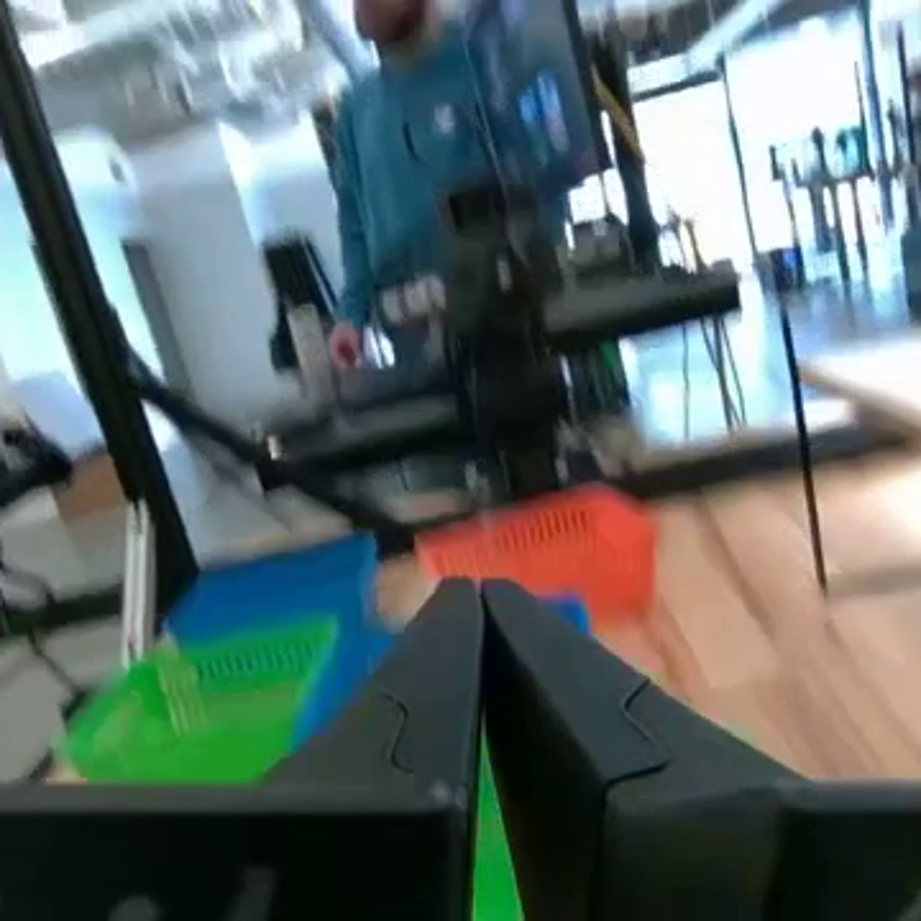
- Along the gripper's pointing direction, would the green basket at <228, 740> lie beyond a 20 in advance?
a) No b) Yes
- a
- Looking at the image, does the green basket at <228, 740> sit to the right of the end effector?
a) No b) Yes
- a
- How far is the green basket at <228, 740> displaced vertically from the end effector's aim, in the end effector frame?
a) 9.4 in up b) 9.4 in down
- b
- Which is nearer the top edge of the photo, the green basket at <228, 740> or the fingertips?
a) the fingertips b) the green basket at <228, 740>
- a
